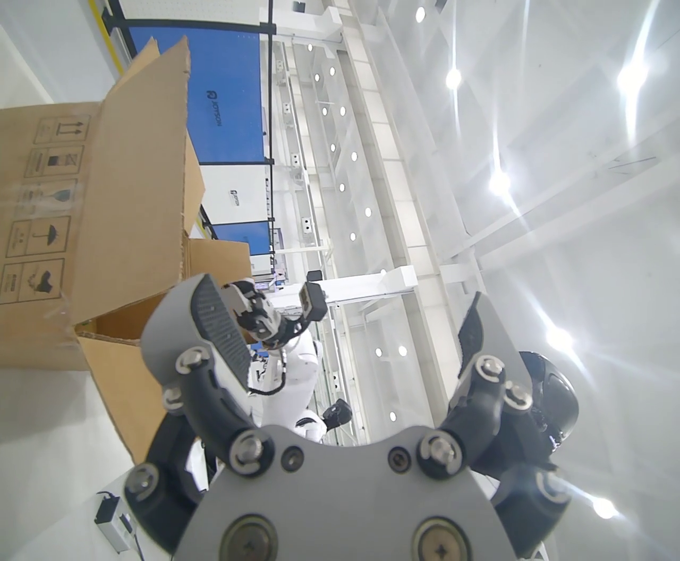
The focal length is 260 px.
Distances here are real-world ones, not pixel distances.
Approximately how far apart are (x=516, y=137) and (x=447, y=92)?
1.607 meters

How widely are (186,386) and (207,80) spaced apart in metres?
2.831

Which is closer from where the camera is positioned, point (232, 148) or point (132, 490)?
point (132, 490)

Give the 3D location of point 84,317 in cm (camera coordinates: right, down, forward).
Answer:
(-20.0, 2.9, 18.2)

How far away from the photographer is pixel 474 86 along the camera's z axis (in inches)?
161.65

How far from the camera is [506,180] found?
13.012 feet

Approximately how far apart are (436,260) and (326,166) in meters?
4.198

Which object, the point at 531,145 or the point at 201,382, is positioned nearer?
the point at 201,382

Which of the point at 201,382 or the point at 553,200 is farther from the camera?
the point at 553,200

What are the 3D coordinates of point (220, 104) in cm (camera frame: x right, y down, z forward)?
(-116.0, -160.0, 223.0)

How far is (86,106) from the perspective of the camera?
0.220 meters

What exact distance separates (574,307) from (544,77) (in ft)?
10.489

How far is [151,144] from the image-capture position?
0.591ft

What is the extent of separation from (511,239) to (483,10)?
3.595 meters

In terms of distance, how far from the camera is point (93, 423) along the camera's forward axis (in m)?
0.385

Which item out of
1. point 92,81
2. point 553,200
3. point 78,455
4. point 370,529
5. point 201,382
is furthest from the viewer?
point 553,200

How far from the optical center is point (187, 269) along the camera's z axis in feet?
1.608

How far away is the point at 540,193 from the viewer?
3569mm

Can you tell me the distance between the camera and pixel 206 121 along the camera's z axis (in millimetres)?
2365

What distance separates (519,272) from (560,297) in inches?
26.45

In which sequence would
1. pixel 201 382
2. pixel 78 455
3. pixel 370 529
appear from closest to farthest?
pixel 370 529
pixel 201 382
pixel 78 455

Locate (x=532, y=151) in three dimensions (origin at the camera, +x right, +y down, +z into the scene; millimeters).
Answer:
(2703, -1892, 3581)

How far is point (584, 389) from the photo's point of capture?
327.4cm
